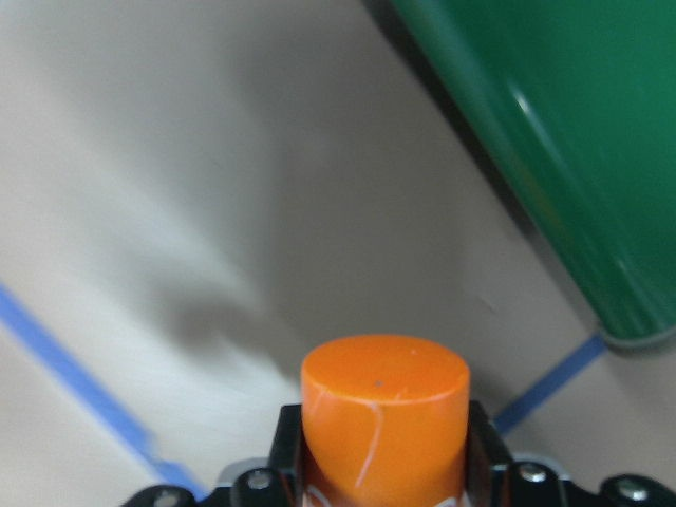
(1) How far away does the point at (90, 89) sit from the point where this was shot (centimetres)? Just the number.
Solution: 16.0
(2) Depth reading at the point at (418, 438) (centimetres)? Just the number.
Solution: 12.0
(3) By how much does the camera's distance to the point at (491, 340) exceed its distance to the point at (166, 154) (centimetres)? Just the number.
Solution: 2.9
